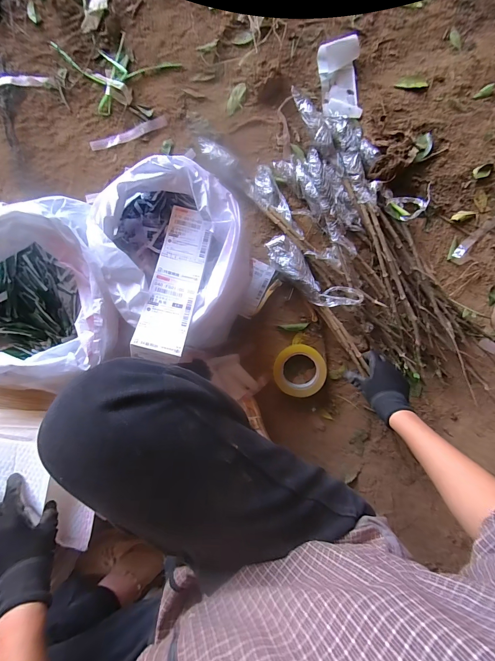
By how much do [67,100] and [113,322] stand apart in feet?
1.75

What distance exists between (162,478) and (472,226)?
30.66 inches

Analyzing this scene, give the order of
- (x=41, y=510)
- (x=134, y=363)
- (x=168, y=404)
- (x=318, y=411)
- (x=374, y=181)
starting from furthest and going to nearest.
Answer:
(x=318, y=411) > (x=374, y=181) > (x=41, y=510) > (x=134, y=363) > (x=168, y=404)

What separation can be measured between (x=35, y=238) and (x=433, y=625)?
0.61m

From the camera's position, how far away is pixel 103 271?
48.8 cm

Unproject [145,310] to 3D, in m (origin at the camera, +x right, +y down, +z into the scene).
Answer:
(-0.163, -0.031, 0.485)

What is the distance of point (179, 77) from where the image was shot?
0.68m

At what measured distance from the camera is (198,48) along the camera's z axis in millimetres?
653

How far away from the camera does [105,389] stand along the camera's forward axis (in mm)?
261

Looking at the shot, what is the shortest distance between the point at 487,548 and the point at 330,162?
2.179 feet

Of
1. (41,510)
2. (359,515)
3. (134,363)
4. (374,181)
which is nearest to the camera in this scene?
(134,363)

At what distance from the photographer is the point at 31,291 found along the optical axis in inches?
22.22

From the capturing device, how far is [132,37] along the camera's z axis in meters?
0.65

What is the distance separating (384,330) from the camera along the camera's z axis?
68.6 cm

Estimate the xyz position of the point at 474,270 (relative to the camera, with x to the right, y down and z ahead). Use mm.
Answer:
(496, -131, 668)

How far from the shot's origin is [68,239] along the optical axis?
0.46 m

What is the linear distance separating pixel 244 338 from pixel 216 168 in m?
0.38

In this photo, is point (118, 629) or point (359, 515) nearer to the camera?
point (359, 515)

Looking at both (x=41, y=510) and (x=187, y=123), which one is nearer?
(x=41, y=510)

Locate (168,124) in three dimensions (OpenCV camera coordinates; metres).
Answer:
(-0.176, -0.458, 0.679)

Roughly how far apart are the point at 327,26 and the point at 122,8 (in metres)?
0.43

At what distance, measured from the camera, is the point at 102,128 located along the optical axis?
675 millimetres

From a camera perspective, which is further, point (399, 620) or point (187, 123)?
point (187, 123)
